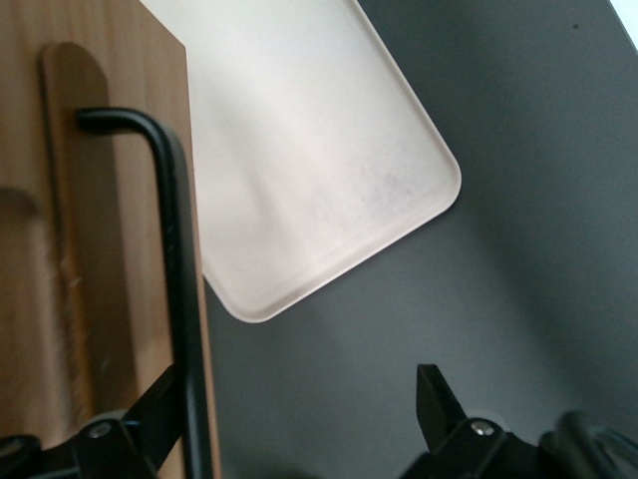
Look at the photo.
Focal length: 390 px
(1) Which one's further back, the surface at (33, 288) or the beige tray seen at (300, 150)?
Solution: beige tray seen at (300, 150)
(2) Which one's further back, the surface at (517, 306) or the handle bar seen at (174, 250)?
Solution: surface at (517, 306)
(3) Which one's further back, the surface at (20, 152) or the surface at (496, 290)?
Solution: surface at (496, 290)
(4) Which one's further back, the surface at (92, 20) or the surface at (470, 421)?
Solution: surface at (92, 20)
